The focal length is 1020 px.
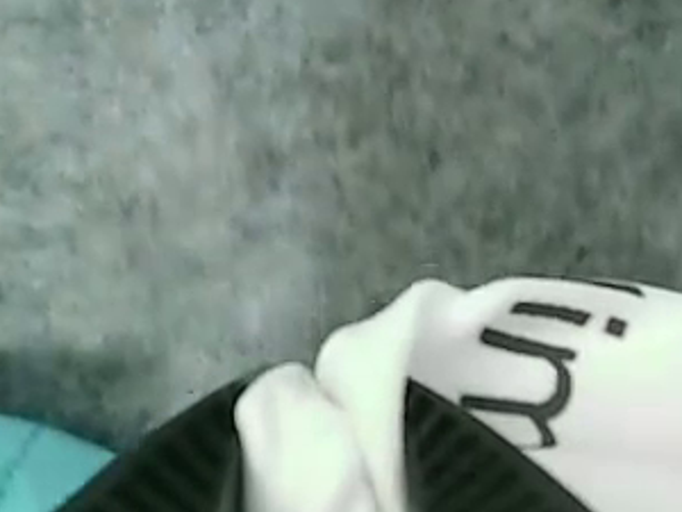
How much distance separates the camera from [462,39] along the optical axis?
0.467 feet

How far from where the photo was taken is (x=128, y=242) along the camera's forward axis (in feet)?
0.487

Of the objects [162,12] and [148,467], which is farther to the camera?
[162,12]

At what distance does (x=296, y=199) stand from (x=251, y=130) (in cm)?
1.2

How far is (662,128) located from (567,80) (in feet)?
0.051

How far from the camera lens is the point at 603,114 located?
0.475 ft

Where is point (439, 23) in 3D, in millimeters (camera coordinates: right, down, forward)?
(14, -32, 142)

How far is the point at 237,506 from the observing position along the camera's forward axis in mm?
112

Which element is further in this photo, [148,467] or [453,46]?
[453,46]

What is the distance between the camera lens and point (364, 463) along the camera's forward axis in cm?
12.3

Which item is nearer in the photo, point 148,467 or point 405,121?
point 148,467

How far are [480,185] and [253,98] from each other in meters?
0.035

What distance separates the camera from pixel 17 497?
0.432ft

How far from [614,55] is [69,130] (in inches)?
3.05

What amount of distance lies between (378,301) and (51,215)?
0.159ft

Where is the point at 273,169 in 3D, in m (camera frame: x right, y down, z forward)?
(-0.010, -0.012, 0.146)

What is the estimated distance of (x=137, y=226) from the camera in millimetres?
148

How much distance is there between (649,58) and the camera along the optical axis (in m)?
0.143

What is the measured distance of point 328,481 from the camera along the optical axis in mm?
121

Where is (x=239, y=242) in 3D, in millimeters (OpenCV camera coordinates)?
(-15, -2, 149)
